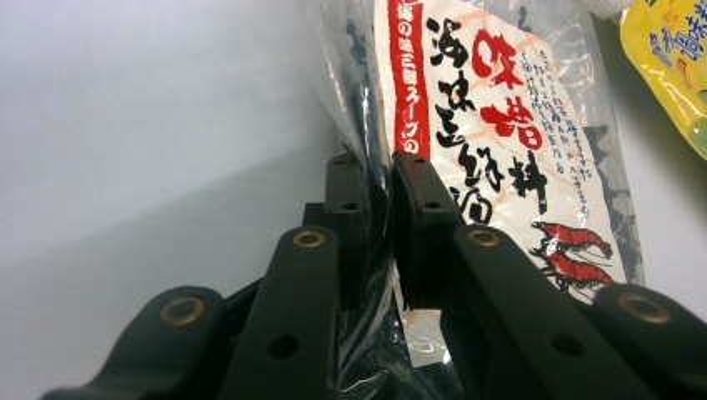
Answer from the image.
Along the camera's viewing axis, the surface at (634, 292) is 62 mm out.
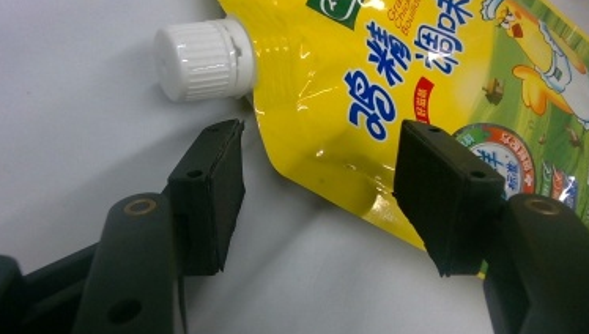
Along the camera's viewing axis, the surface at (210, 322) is 98 mm out.
